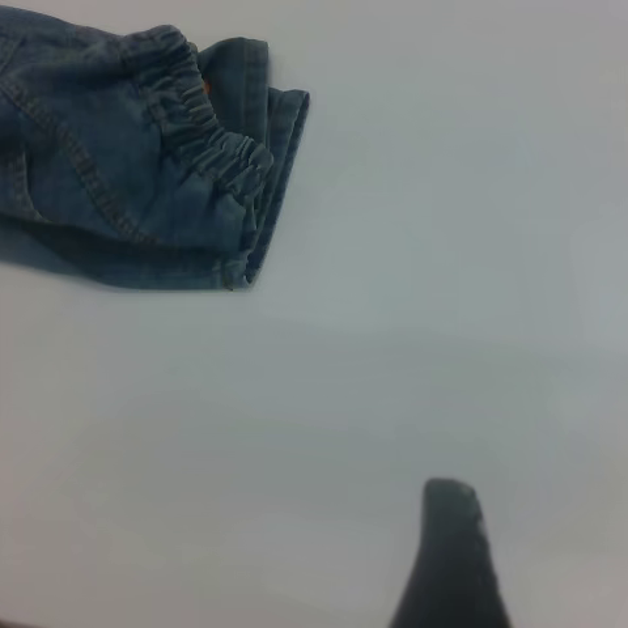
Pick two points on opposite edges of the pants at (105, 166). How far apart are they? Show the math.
Physical span: about 15.2 cm
Edges: (91, 276), (122, 35)
Span in pixels = sqrt((122 - 91)^2 + (276 - 35)^2) = 243 px
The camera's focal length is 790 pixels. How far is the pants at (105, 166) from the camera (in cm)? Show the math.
Depth = focal length * physical span / span in pixels = 790 * 15.2 / 243 = 49.4 cm
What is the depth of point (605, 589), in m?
0.402
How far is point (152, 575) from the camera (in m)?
0.402
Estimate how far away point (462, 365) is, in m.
0.472
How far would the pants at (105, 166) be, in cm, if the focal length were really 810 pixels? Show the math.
Depth = focal length * physical span / span in pixels = 810 * 15.2 / 243 = 50.7 cm
